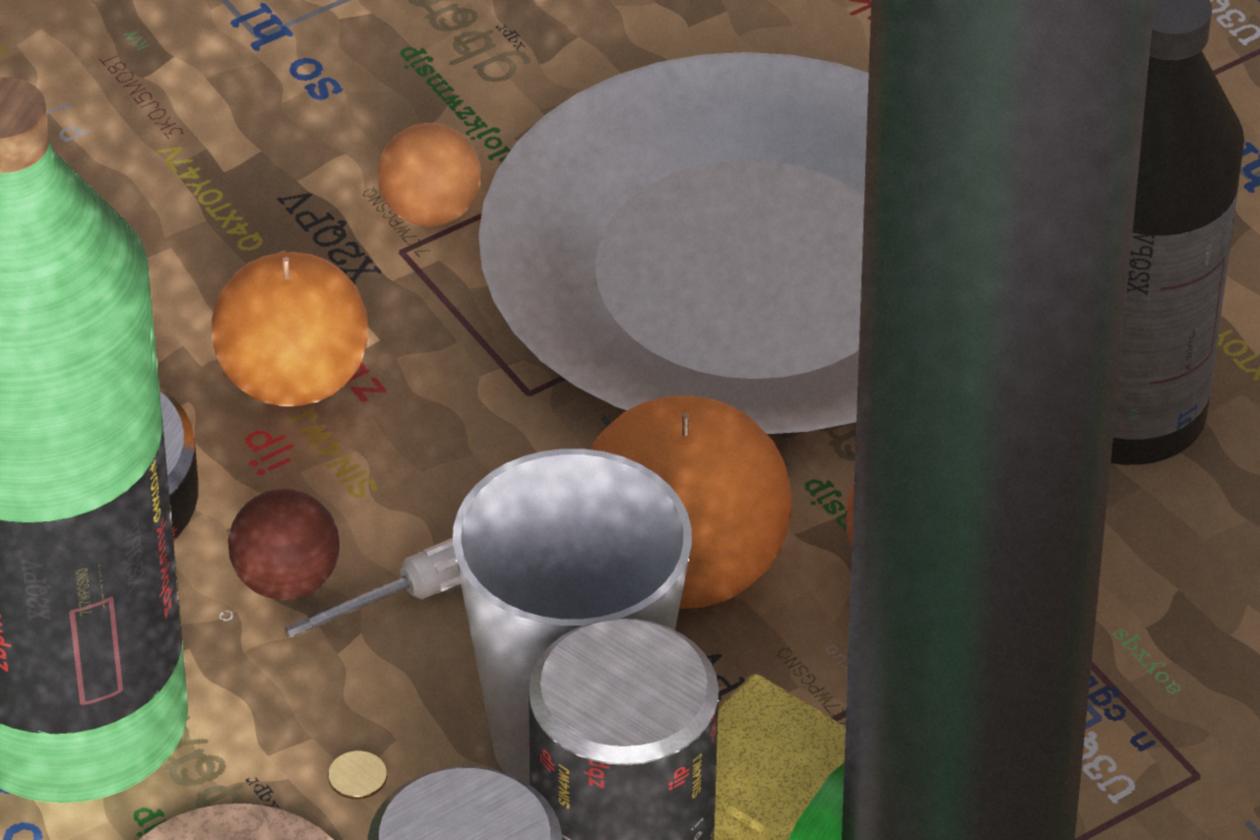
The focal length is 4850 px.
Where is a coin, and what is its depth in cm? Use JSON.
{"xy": [357, 775], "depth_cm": 181.2}
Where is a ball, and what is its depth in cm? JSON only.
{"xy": [283, 544], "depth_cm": 184.4}
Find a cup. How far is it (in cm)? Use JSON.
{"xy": [561, 567], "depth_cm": 180.6}
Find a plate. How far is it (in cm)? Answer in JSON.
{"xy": [693, 236], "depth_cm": 200.8}
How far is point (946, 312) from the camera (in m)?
1.32
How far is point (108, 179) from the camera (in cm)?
203.5
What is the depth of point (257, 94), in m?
2.07
